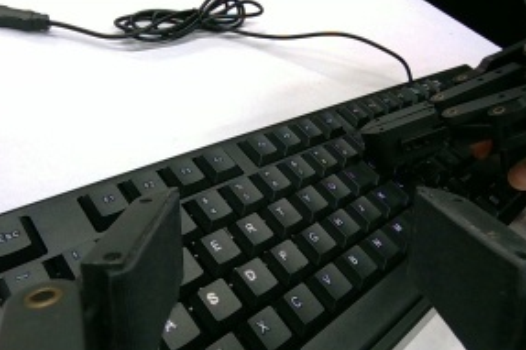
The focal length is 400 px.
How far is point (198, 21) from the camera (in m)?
0.315
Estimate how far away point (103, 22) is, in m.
0.297
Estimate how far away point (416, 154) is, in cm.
22.0
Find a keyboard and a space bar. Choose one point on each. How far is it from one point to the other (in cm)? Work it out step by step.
Keyboard: at (301, 303), depth: about 15.9 cm
Space bar: at (341, 341), depth: about 15.5 cm
Gap across the image: about 2.1 cm
Depth gap = 15.9 - 15.5 = 0.4 cm
Total distance = sqrt(gap across the image^2 + depth gap^2) = sqrt(2.1^2 + 0.4^2) = 2.1 cm
